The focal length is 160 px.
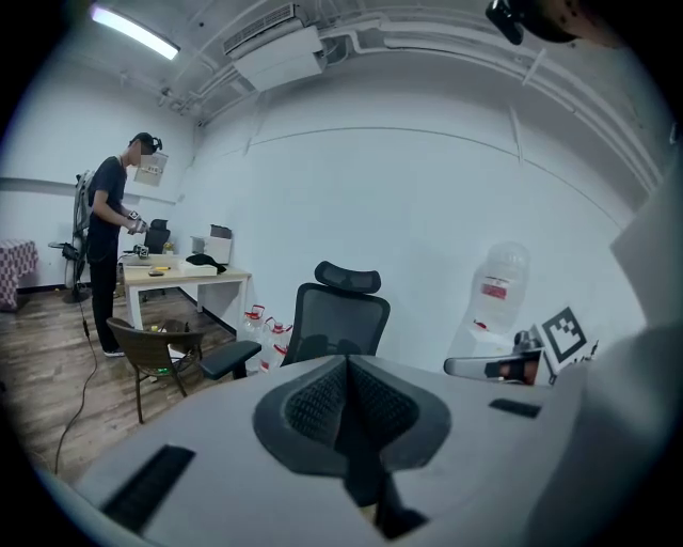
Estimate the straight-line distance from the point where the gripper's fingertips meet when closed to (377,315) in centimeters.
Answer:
81.7

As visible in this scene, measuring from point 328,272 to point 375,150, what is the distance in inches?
39.03

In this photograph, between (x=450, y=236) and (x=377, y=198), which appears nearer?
(x=450, y=236)

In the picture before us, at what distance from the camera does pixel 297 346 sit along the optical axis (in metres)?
0.767

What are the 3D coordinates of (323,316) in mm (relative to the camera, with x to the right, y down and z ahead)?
(-102, 239, 866)

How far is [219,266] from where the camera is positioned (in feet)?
3.579

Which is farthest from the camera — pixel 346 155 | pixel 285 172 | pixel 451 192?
pixel 285 172

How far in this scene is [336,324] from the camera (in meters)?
0.845

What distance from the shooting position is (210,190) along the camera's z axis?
5.589ft

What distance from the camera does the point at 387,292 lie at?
1043 millimetres

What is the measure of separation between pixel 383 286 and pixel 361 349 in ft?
1.461

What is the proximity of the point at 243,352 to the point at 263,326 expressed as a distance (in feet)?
2.488

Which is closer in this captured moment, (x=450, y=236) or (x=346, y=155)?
(x=450, y=236)

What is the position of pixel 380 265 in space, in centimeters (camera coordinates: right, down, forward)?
(25.3, -5.3, 105.2)

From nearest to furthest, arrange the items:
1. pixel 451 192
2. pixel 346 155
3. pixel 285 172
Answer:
pixel 451 192, pixel 346 155, pixel 285 172

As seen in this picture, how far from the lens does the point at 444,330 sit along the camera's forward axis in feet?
3.061

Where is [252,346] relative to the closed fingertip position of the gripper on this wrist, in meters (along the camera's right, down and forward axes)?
(-0.326, 0.205, 0.387)

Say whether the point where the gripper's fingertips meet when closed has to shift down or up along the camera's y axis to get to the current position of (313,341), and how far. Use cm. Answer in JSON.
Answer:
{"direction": "down", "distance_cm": 29.8}

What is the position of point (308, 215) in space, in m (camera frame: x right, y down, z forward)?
(-0.263, -0.460, 1.212)

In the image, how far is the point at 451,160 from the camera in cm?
85.4

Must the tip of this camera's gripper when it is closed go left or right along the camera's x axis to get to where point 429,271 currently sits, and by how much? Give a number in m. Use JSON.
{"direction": "right", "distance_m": 0.548}

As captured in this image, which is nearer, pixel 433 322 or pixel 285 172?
pixel 433 322

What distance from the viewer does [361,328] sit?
839mm

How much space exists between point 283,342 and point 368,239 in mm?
917

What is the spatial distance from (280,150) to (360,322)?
1.719m

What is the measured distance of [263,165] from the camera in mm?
1381

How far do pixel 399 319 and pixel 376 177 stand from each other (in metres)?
1.004
